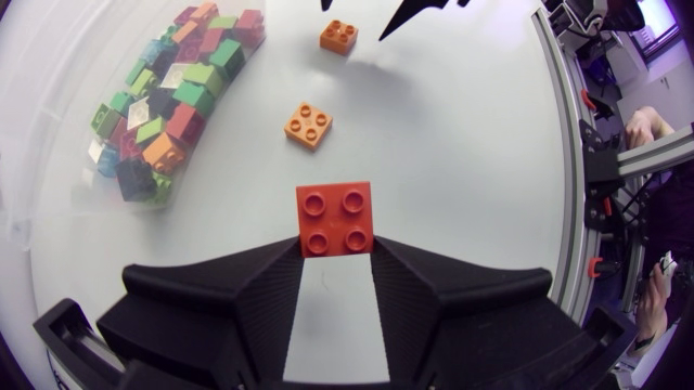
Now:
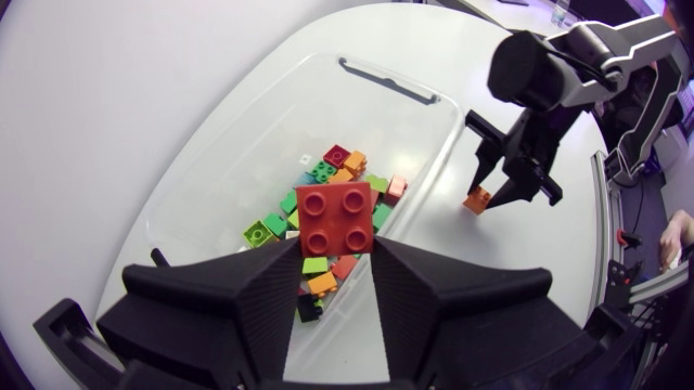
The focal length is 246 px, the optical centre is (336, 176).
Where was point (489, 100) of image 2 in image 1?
out of view
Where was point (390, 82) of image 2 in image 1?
out of view
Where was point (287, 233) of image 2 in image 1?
[130, 107]
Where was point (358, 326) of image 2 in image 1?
[218, 207]
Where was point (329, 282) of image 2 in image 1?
[164, 146]
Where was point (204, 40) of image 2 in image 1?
out of view
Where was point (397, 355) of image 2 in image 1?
on the gripper
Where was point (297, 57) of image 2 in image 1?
out of view
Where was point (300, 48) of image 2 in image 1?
out of view
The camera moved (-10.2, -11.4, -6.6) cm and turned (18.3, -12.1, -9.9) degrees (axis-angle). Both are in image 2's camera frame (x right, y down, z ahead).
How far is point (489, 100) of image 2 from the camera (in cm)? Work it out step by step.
Match in image 1: out of view, so can't triangulate
Depth by eye ≈ 44.7 cm
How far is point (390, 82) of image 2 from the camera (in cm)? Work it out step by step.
Match in image 1: out of view, so can't triangulate
Depth by eye ≈ 24.8 cm
